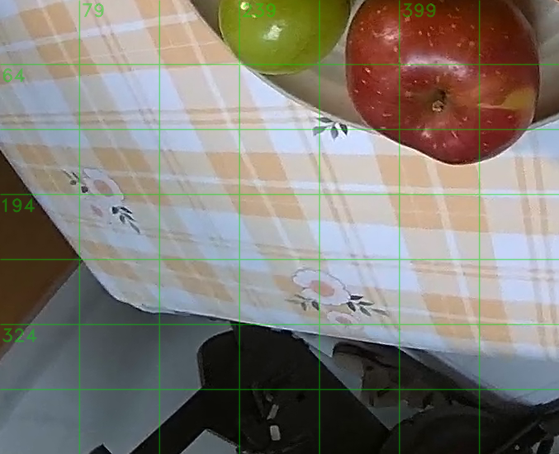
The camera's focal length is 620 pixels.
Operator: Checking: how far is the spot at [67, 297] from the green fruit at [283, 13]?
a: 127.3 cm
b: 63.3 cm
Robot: a
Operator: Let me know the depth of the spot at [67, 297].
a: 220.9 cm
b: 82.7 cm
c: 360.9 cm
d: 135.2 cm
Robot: d
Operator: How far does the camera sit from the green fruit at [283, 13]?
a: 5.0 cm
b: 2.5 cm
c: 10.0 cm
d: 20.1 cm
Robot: d
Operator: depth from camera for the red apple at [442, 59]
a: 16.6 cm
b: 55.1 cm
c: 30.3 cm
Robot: a
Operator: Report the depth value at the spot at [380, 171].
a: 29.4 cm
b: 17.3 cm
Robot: a
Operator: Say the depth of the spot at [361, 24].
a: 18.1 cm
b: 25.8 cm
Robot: a
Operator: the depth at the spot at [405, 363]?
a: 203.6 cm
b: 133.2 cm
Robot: b
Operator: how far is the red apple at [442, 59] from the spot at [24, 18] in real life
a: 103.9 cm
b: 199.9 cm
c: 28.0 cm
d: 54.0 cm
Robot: c
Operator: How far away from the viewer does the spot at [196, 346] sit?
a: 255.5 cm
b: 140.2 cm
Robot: b
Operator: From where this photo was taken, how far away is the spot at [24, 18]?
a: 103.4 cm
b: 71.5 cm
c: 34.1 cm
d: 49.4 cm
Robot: c
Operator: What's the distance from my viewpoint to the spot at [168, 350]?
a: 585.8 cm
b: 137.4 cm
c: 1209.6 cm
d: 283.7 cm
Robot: b
